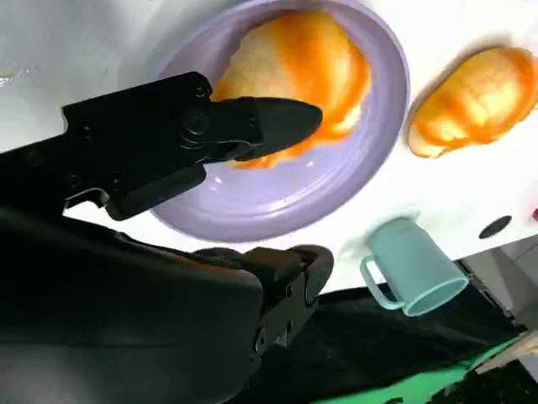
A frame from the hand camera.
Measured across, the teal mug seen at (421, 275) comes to 4.9 inches.
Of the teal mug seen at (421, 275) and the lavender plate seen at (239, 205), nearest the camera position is the lavender plate.
